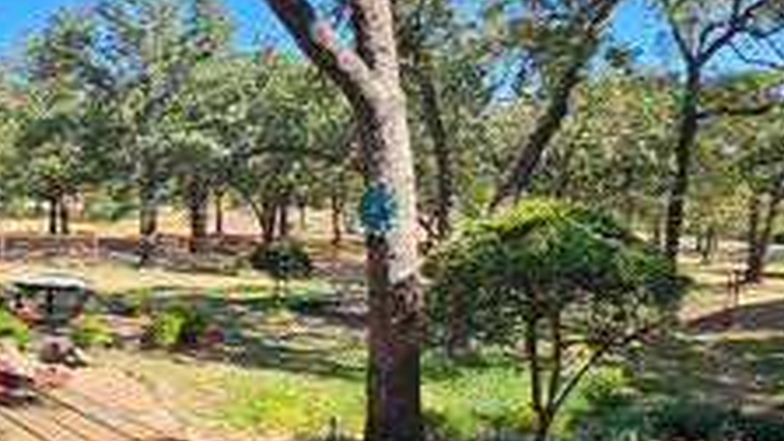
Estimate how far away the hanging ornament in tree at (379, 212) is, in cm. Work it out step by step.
Edges: (377, 182), (377, 235)
Actual size: about 31.9 cm
Apparent size = 235 - 182 = 53 px
Focal length: about 770 px
Depth = focal length * actual size / apparent size = 770 * 31.9 / 53 = 463.5 cm
